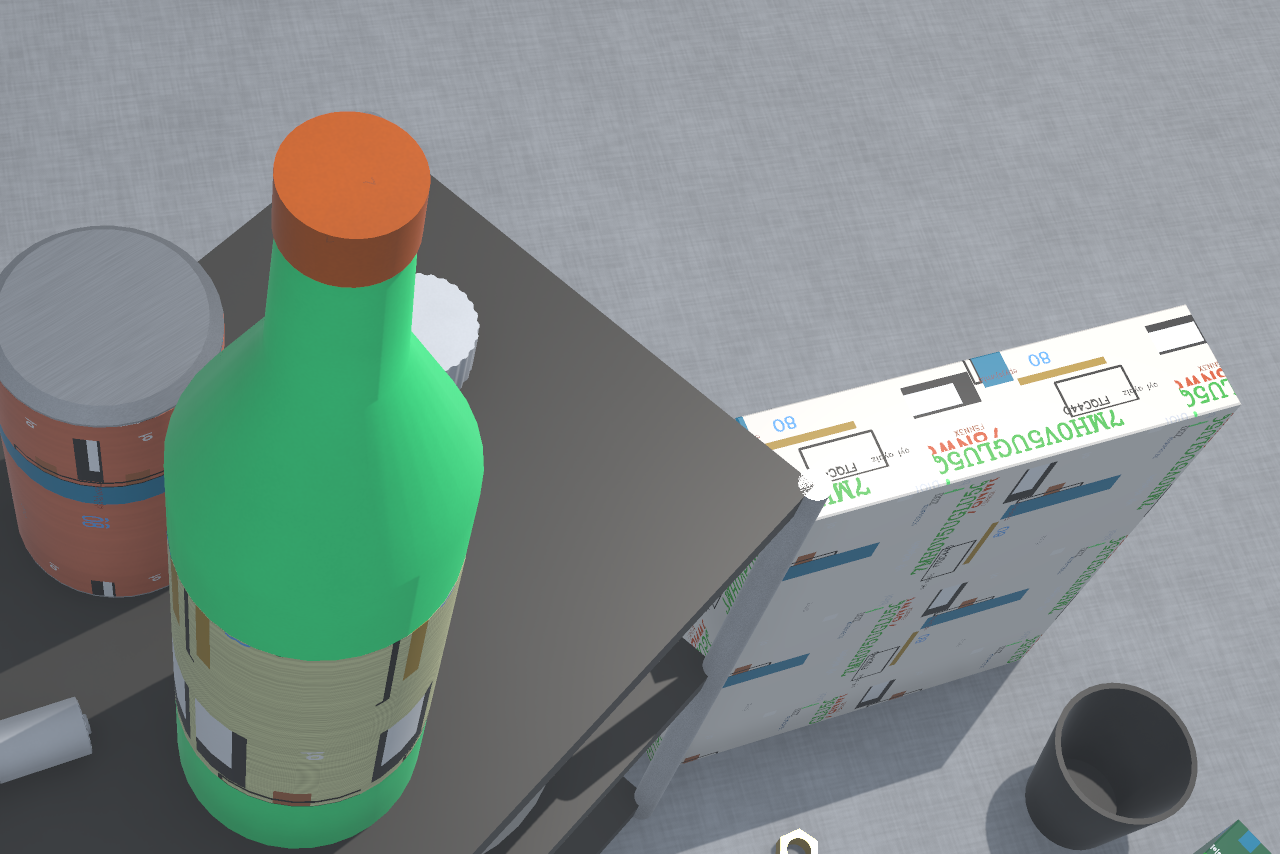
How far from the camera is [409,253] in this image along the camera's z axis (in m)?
0.405

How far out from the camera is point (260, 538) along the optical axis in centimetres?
46.7

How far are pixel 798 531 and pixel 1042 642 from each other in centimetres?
41.2

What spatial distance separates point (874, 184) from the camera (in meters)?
1.254

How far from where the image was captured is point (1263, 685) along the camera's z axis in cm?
113.2

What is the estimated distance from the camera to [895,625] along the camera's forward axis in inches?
38.26

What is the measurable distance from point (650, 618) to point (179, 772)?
0.162m

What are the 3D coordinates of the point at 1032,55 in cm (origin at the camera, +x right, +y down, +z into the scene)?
(25.3, -23.9, 132.8)

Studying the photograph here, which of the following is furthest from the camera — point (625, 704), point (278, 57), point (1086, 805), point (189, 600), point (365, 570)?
point (278, 57)

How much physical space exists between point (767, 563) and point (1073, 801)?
1.016 feet

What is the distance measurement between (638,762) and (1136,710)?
0.829ft

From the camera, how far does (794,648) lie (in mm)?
946

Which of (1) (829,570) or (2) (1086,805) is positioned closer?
(1) (829,570)

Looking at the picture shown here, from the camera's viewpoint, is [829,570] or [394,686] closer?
[394,686]

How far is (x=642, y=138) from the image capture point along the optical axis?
1.240 meters

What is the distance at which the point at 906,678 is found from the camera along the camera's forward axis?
1.061m

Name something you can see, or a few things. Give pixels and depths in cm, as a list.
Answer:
- box (960, 515): 86.6 cm
- cup (1110, 767): 107.7 cm

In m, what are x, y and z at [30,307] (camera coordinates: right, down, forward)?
(-0.169, -0.033, 0.573)
